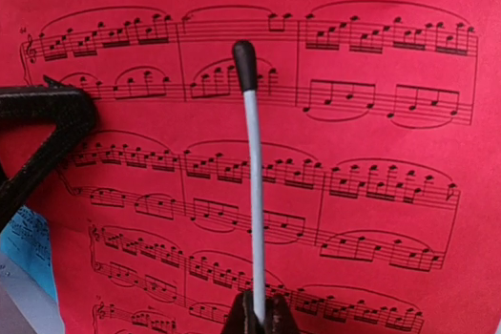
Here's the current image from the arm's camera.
Image vertical correction to aim the jaws at the sheet located at (398,24) = Up
estimated depth of the sheet located at (398,24) = 80 millimetres
end effector lateral offset to the sheet located at (398,24) = 37 millimetres right
